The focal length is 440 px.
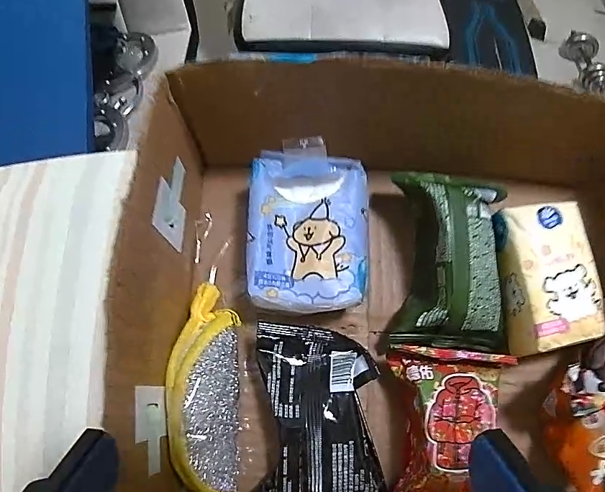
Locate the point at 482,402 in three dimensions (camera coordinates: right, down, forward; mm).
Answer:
(107, 89, 234)

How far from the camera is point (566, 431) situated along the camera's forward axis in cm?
21.8

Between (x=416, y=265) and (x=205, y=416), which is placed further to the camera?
(x=416, y=265)

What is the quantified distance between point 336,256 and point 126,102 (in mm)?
634

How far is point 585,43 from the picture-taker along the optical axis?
1.226 metres

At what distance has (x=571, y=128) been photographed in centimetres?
24.9

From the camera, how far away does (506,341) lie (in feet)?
0.852

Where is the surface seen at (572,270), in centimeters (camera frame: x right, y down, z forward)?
(16.7, 1.0, 23.8)

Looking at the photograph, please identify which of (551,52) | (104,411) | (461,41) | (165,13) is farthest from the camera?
(551,52)

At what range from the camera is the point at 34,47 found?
595 mm

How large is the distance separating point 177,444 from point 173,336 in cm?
6.4

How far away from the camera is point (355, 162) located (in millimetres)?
274

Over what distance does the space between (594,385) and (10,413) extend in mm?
409

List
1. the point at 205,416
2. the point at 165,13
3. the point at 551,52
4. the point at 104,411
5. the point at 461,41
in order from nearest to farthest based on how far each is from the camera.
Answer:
the point at 104,411, the point at 205,416, the point at 165,13, the point at 461,41, the point at 551,52

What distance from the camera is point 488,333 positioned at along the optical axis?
25.6 centimetres

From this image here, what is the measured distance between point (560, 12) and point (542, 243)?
178.6cm

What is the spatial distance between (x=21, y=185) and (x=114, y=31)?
57.6 centimetres

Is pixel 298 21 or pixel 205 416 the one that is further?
pixel 298 21

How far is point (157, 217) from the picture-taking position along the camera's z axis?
9.12 inches

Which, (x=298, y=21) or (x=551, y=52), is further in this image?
(x=551, y=52)

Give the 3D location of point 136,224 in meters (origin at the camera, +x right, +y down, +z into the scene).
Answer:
(-0.082, -0.012, 0.209)

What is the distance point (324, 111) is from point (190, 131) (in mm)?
86

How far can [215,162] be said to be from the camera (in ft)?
1.010
